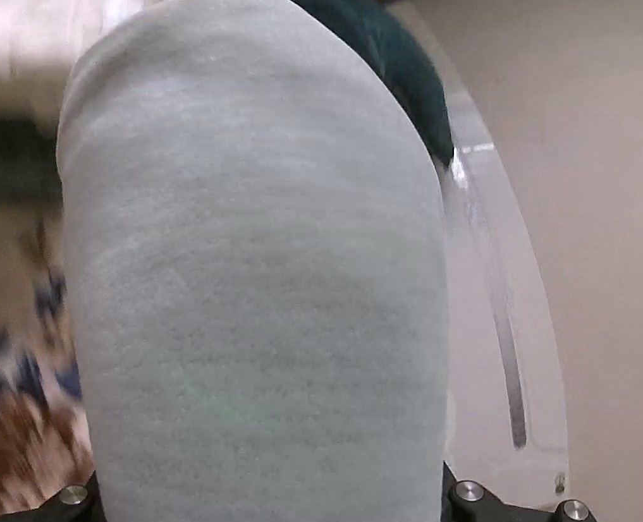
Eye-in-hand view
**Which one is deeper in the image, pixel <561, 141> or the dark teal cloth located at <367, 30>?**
pixel <561, 141>

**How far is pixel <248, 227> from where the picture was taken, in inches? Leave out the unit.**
2.5

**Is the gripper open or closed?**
The gripper looks open, with its two sides spread apart around the grey material.

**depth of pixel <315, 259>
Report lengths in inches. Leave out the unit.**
2.6

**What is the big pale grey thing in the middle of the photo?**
It is a soft, fuzzy-looking piece of material with a rounded top, perhaps a folded cloth.

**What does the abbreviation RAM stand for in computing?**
Random access memory

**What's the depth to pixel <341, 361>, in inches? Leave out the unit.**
2.5

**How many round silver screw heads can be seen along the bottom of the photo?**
There are three round silver screw heads.

